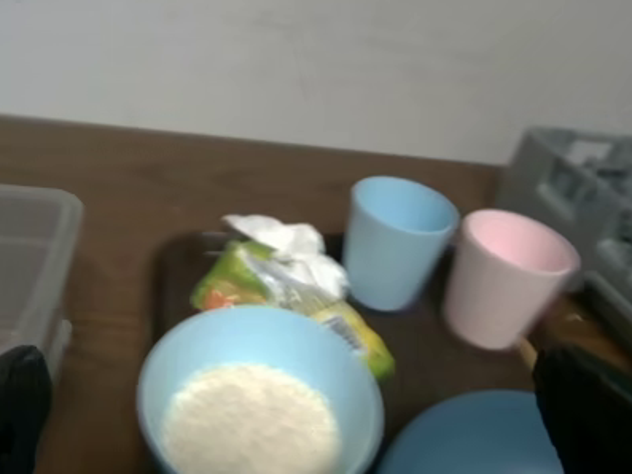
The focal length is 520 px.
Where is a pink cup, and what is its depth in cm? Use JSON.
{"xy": [494, 298], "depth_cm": 34.7}
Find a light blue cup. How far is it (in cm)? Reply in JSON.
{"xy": [403, 212], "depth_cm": 40.0}
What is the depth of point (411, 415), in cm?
31.7
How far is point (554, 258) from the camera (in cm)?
36.0
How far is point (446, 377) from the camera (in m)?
0.348
